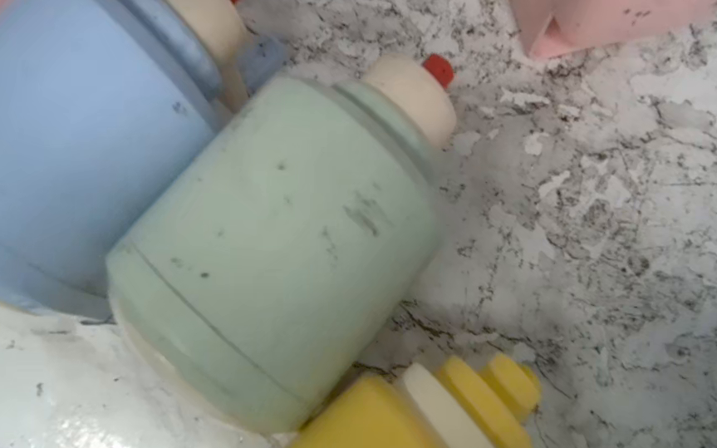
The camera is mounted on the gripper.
[request] Q: distance between point column 503, row 258 and point column 286, row 119, in m? No need to be exact.
[reply] That's roughly 0.11 meters.
[request] What's the distance between point column 523, row 372 and point column 35, row 71, in m? No need to be exact.
[reply] roughly 0.12 meters
[request] Tell me how far into the scene point column 35, row 71 sits, measured from the camera. Give it in m. No need to be exact.
[reply] I'd say 0.11 meters.
[request] depth of point column 405, row 121
Give it in m. No need to be exact.
[reply] Roughly 0.12 meters from the viewpoint.
[request] What distance is there between point column 626, row 259 and point column 316, row 260, in m? No need to be exact.
[reply] Estimated: 0.14 meters.
[request] please estimate depth for point column 523, row 372
Give it in m. No need to be exact.
[reply] It's roughly 0.12 meters from the lens.
[request] Tell me how far into the scene point column 286, row 119 sits, measured from the camera. Give it in m. No need to be exact.
[reply] Looks like 0.11 meters.
[request] How far from the camera would you say point column 626, row 259 is, in m? No need to be exact.
[reply] I'd say 0.20 meters.
